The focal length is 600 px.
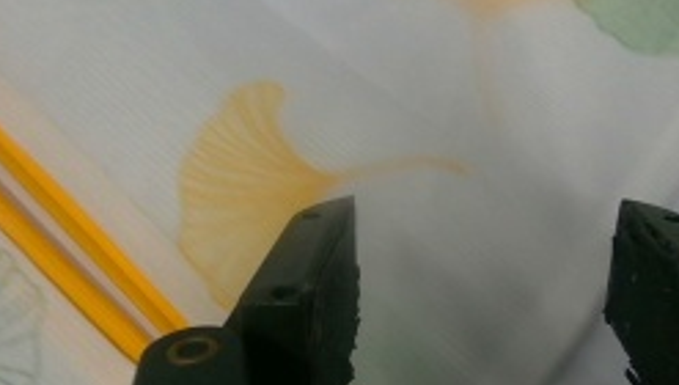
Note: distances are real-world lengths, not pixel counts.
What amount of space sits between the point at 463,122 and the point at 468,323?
0.160 ft

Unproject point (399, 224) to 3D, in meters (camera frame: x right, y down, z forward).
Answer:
(0.014, 0.007, 0.135)

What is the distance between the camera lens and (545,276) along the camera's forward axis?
0.420 ft

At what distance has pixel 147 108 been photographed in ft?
0.499

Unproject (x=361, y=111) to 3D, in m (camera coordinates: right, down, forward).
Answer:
(0.006, -0.020, 0.147)

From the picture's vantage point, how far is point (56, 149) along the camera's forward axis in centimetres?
15.0

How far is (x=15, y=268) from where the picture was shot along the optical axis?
0.467ft

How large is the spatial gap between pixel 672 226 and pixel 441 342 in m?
0.058

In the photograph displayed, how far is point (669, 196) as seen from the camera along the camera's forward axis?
13.2 cm

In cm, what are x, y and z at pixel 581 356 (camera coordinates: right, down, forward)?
(5.2, 3.5, 12.1)

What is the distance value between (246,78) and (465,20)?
0.189 ft

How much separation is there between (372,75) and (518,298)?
65mm

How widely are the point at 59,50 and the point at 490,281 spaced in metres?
0.119

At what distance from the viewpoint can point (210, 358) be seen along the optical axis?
67 millimetres

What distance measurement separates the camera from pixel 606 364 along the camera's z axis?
12.0 cm

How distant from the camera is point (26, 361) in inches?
5.32

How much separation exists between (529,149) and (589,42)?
0.114ft

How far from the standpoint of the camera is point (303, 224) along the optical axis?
0.092 metres
